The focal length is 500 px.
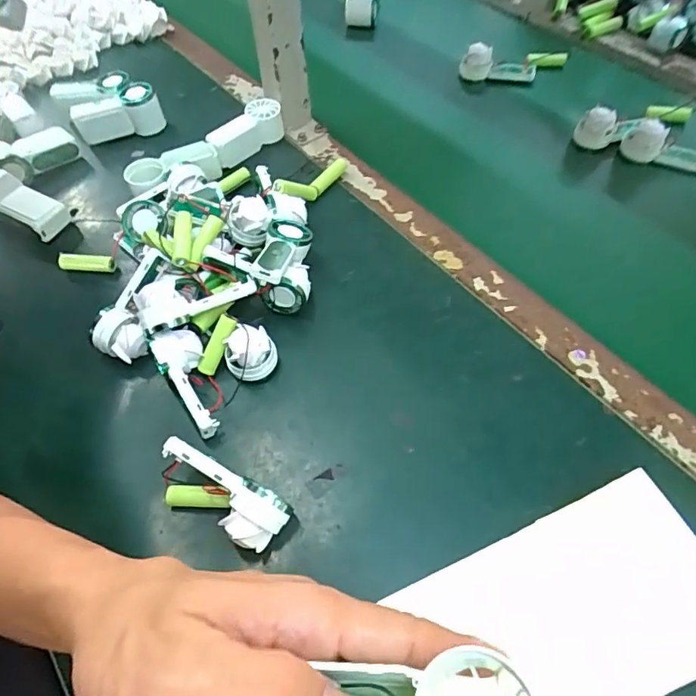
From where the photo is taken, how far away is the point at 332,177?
1.836ft

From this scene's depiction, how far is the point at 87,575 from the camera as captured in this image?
0.210 meters

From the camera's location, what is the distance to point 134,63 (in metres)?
0.772

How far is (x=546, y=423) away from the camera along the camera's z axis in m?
0.387

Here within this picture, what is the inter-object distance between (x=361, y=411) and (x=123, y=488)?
0.197 meters

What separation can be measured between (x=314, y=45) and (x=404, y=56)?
191 millimetres

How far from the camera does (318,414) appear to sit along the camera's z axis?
0.397 metres

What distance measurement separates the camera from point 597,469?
0.360 metres

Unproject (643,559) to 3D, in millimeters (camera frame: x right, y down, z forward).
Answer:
(186, 133, 317)

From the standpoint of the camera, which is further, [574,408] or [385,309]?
[385,309]

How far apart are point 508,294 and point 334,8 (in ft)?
2.455

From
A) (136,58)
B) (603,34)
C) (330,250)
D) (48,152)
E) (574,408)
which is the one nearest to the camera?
(574,408)

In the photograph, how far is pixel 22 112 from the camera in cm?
60.8

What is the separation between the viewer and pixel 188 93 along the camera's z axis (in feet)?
2.317

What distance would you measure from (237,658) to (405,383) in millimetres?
265

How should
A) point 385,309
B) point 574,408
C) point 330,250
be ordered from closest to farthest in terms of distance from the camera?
1. point 574,408
2. point 385,309
3. point 330,250

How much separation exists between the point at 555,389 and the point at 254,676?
31.6cm

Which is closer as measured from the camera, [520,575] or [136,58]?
[520,575]

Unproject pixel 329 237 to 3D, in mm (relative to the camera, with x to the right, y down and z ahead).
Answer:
(-19, -112, 515)

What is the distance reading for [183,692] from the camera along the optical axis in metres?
0.156

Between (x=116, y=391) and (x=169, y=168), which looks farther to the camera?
(x=169, y=168)

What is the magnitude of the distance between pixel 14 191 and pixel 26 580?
0.466 m

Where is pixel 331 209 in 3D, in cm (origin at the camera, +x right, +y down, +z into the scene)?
(-1.8, -14.9, 54.3)
